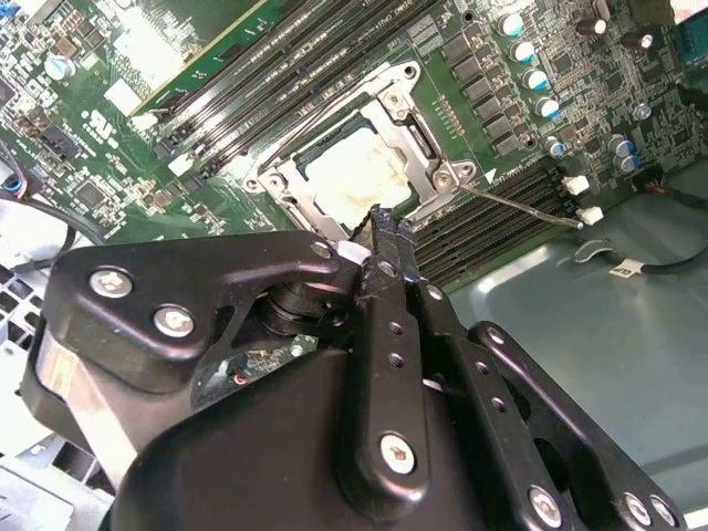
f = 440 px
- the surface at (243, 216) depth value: 23 cm
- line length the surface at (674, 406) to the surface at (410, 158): 14 cm
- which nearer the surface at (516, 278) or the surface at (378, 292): the surface at (378, 292)
